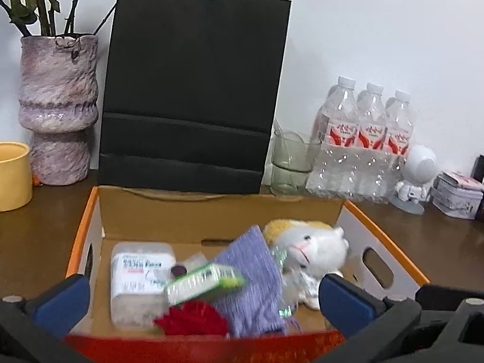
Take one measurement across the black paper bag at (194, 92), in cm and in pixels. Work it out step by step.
True span ≈ 25.5 cm
Endpoints: (105, 80), (275, 104)
Span in the image = √((275 - 105)² + (104 - 80)²) = 172 px
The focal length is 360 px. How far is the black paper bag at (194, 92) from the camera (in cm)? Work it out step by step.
Depth = focal length × true span / span in the image = 360 × 25.5 / 172 = 53.4 cm
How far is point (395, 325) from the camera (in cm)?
7.7
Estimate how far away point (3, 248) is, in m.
0.387
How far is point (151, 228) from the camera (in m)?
0.442
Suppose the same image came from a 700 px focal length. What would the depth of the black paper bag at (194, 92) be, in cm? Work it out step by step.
Depth = focal length × true span / span in the image = 700 × 25.5 / 172 = 103.8 cm
